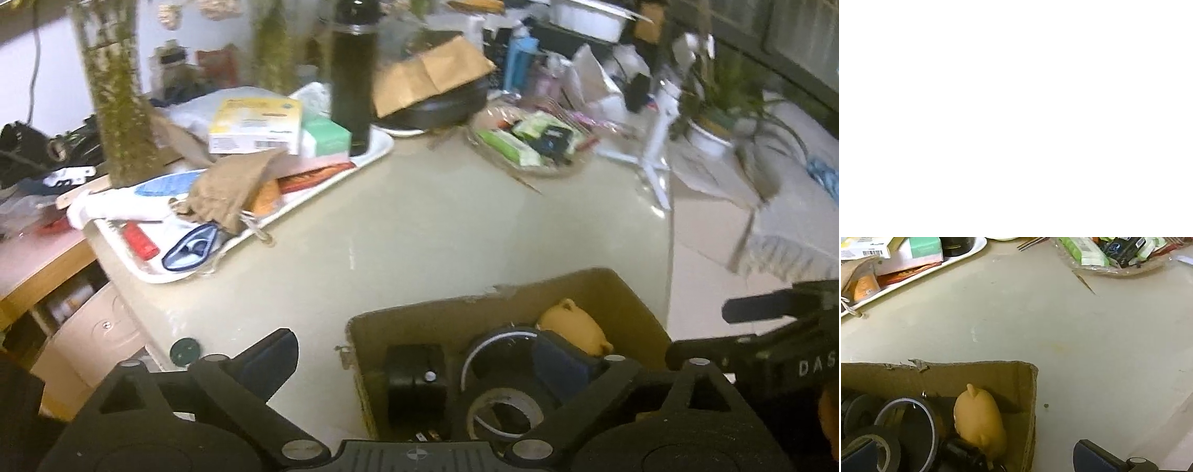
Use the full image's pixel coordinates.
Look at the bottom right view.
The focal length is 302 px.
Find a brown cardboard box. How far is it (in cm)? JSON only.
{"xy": [1020, 411], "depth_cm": 29.5}
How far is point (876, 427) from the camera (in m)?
0.268
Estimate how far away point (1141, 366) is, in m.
0.329
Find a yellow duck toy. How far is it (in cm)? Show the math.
Pixel: (980, 421)
Edges: (957, 397), (1007, 446)
Apparent size = sqrt((1007 - 957)**2 + (446 - 397)**2) = 70 px
Physical size ~ 6.2 cm
Distance from the camera = focal length * physical size / apparent size = 302 * 6.2 / 70 = 26.7 cm
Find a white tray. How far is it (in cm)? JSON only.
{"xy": [916, 278], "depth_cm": 51.7}
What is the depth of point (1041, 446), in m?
0.286
